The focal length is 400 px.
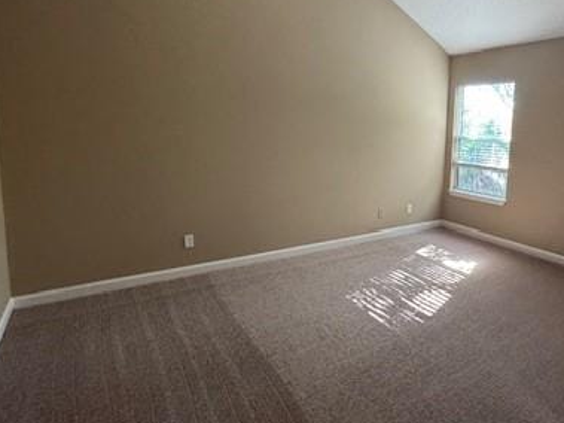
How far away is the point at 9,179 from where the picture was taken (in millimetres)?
3369

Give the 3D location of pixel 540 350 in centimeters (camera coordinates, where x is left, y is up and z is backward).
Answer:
(-170, -91, -248)

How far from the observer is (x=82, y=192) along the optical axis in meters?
3.54

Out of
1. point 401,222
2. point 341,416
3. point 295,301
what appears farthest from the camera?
point 401,222

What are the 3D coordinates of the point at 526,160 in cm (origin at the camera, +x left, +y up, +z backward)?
(-277, 58, -412)

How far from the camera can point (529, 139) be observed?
4043 mm

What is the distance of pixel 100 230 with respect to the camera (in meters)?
3.65

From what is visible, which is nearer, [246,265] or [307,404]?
[307,404]

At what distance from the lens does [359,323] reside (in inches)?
117

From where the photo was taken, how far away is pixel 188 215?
390 cm

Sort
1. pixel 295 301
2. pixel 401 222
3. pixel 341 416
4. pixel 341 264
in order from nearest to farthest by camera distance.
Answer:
1. pixel 341 416
2. pixel 295 301
3. pixel 341 264
4. pixel 401 222

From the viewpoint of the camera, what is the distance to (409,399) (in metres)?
2.18

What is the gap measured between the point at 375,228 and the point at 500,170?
169 centimetres

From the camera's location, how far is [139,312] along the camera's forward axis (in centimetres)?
339

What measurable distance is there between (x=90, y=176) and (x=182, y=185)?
704 millimetres

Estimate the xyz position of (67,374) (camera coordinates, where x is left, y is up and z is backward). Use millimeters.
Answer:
(1203, -925, -2692)

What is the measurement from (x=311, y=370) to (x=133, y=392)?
98 cm

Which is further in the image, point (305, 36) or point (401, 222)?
point (401, 222)

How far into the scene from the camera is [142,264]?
3.85 m

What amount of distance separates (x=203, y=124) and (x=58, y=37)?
1211 mm

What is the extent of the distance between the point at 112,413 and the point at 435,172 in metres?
4.35

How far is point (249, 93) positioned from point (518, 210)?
3275mm

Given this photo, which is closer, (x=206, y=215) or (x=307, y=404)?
(x=307, y=404)
